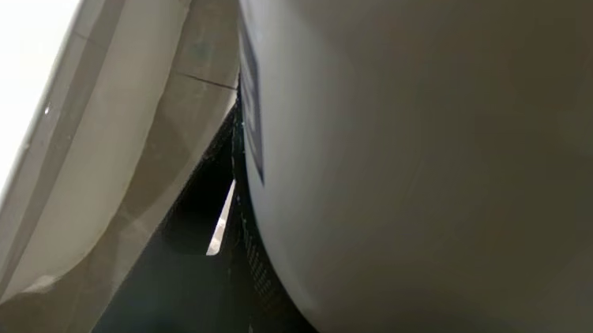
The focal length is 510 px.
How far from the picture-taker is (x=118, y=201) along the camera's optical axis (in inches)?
26.37

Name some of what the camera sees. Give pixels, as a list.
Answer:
- white cleaner bottle (489, 113)

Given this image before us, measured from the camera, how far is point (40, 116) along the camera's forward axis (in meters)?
0.265

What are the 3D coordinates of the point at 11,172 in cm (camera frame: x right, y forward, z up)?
(-14.2, 26.0, -0.3)

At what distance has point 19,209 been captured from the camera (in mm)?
277

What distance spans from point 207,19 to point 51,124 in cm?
48.8

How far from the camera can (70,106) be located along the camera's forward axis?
29.8 centimetres

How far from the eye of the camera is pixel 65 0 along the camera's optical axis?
0.263m

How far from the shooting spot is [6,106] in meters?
0.260

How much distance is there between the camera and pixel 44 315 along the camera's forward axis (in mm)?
646

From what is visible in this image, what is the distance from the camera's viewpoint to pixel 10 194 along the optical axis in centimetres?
26.2

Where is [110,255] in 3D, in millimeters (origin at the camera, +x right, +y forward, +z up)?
(-233, 656, -110)

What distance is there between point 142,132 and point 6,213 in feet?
1.398

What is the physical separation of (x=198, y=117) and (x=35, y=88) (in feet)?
1.422

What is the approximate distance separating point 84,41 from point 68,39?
0.71 inches
